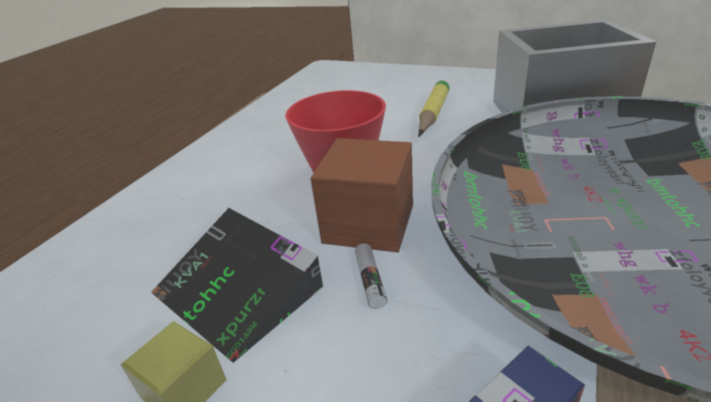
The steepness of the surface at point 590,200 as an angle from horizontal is 0 deg.
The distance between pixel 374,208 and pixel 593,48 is 231 millimetres.
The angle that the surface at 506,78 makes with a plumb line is 0 deg.
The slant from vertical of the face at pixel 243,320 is 69 deg.
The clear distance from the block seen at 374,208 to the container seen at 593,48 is 139 millimetres.
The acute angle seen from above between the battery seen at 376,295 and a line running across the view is 80 deg.
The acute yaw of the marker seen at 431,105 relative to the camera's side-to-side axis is 71 deg.
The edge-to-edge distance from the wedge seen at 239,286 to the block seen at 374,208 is 27 millimetres.
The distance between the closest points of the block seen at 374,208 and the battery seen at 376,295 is 4 millimetres.
